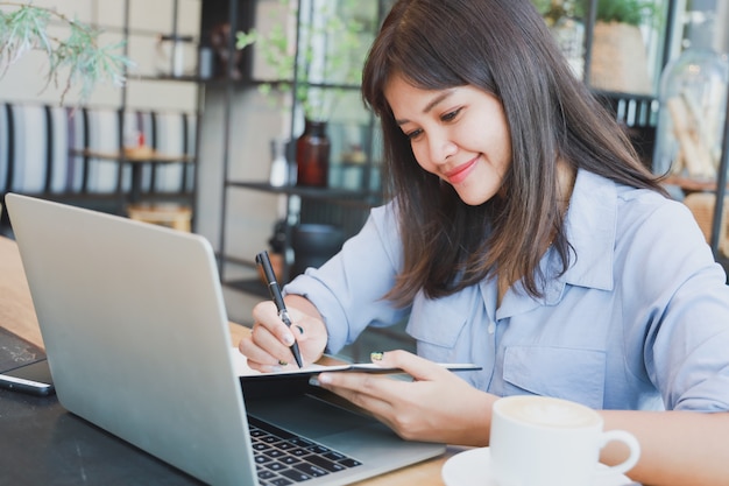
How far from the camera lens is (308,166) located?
12.1 feet

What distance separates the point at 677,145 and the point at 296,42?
1.66 metres

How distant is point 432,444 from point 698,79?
2011mm

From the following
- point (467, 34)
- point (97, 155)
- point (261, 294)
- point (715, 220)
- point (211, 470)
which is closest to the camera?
point (211, 470)

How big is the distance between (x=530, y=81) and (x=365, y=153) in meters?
3.00

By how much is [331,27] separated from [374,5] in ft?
0.73

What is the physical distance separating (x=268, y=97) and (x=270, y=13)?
0.43 m

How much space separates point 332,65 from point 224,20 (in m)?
0.90

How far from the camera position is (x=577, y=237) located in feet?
3.88

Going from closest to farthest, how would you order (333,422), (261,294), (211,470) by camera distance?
1. (211,470)
2. (333,422)
3. (261,294)

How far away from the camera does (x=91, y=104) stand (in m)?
5.90

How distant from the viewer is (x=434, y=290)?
1359 millimetres

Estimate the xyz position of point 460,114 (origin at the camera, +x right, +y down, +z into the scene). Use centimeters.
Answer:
(13, -17, 117)

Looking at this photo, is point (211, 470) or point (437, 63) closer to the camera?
point (211, 470)

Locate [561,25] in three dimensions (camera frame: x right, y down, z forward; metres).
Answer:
(0.68, -0.75, 3.01)

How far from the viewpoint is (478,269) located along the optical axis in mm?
1287

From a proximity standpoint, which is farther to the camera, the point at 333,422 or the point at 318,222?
the point at 318,222

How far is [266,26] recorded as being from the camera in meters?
4.51

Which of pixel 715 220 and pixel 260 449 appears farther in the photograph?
pixel 715 220

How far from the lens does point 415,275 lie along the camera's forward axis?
55.0 inches

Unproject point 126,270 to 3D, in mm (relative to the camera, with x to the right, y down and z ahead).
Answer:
(-199, 23, 737)

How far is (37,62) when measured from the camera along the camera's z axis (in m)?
5.49

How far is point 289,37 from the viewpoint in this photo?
167 inches
